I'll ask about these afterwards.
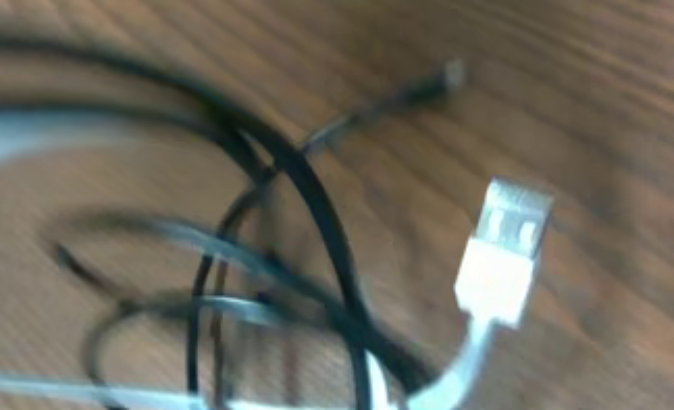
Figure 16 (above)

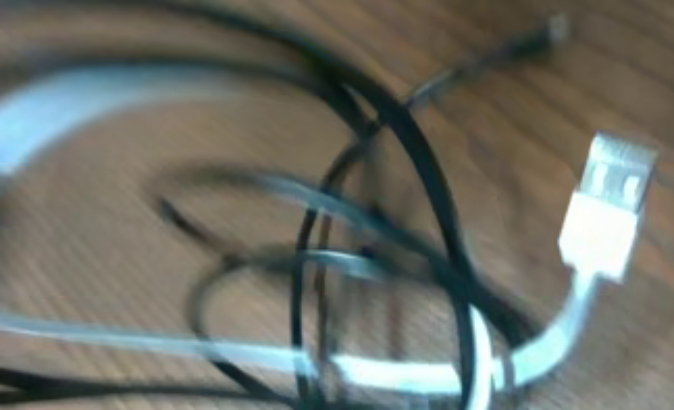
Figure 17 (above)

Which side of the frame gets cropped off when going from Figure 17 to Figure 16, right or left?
left
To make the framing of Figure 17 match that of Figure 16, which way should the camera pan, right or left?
right
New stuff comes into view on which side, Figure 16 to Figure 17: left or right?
left
